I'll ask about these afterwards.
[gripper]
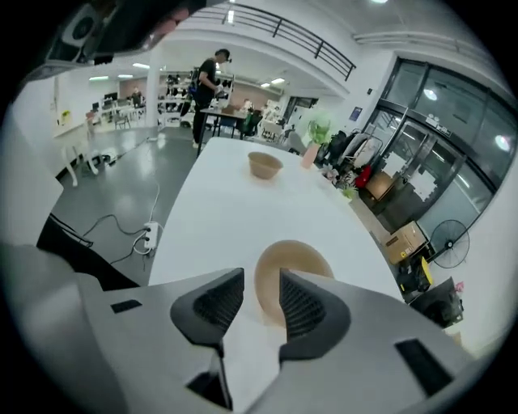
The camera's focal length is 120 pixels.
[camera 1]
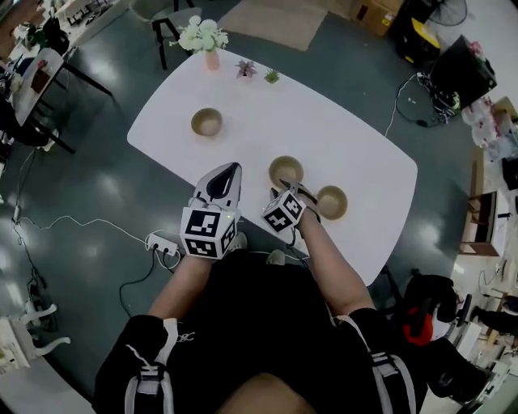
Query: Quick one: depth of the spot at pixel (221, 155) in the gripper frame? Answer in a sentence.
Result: Judging by eye, the spot at pixel (221, 155) in the gripper frame is 0.43 metres from the camera.
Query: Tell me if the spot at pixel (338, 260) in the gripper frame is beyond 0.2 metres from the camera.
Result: Yes.
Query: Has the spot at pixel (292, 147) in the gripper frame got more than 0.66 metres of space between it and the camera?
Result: Yes.
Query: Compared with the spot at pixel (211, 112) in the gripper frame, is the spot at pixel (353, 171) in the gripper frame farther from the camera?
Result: Yes.
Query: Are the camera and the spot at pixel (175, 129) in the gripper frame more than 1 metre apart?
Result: Yes.
